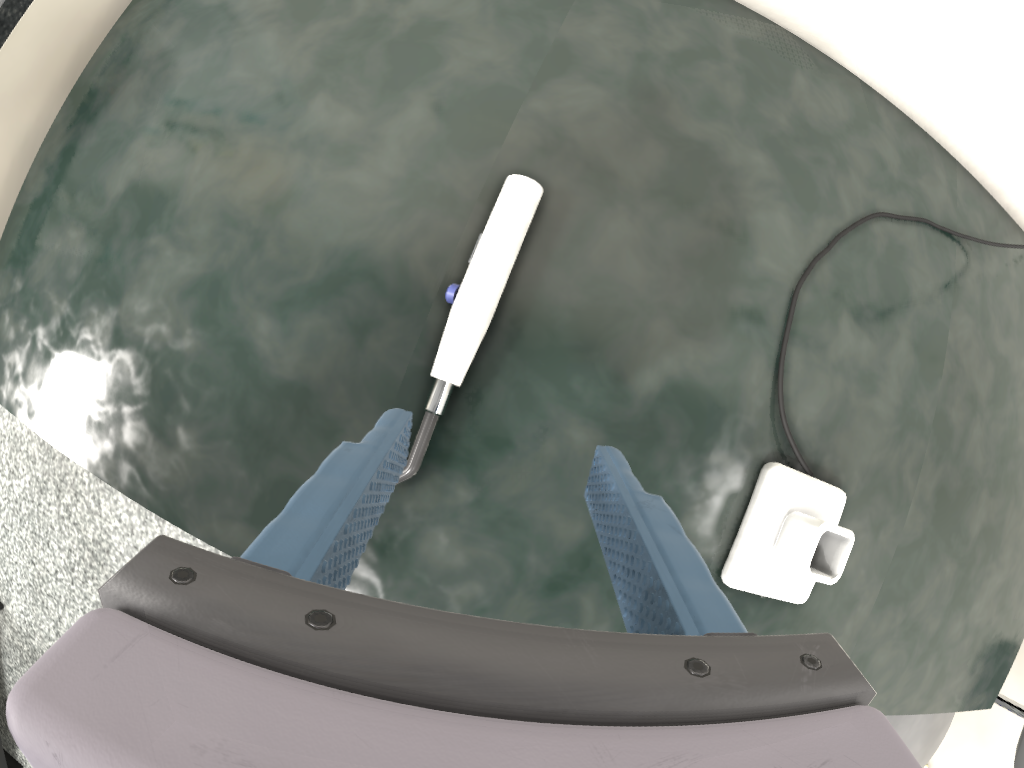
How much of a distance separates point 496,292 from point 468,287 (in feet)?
0.053

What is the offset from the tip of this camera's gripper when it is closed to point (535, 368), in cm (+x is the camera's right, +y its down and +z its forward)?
(1.9, -3.9, 9.5)

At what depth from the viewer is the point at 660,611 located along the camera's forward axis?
107 mm

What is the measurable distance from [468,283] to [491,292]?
0.014 meters

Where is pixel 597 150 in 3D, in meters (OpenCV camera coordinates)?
(0.058, -0.158, 0.308)

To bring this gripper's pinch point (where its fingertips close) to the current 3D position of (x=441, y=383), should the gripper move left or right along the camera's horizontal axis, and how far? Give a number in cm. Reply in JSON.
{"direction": "left", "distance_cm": 3.5}

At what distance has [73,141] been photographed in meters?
0.276

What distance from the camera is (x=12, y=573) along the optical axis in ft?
3.033

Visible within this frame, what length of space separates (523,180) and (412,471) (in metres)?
0.183

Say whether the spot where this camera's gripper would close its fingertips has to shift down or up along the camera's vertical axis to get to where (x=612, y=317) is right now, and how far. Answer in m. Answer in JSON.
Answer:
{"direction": "up", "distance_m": 0.071}

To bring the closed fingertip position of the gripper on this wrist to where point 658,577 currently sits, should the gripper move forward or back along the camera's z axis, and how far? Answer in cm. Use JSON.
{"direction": "back", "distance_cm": 9.3}

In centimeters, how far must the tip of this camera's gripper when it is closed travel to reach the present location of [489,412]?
9.4

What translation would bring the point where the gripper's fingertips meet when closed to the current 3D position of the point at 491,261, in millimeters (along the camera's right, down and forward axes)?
(-7, -99, 71)

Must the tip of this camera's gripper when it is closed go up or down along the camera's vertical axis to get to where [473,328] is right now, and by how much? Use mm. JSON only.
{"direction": "up", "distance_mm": 61}

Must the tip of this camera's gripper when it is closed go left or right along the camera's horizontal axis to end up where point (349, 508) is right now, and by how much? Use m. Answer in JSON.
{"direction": "left", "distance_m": 0.036}

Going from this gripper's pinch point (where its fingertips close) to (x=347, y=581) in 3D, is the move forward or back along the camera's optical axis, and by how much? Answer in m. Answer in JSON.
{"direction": "back", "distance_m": 0.086}

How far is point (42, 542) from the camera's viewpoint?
37.17 inches

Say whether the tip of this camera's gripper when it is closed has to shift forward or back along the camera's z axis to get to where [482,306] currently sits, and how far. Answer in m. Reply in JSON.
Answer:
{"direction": "forward", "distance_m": 0.071}

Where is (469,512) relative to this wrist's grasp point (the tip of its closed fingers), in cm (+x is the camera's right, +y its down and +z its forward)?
(-2.1, 4.8, 9.0)

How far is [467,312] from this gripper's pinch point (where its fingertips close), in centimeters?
10.0
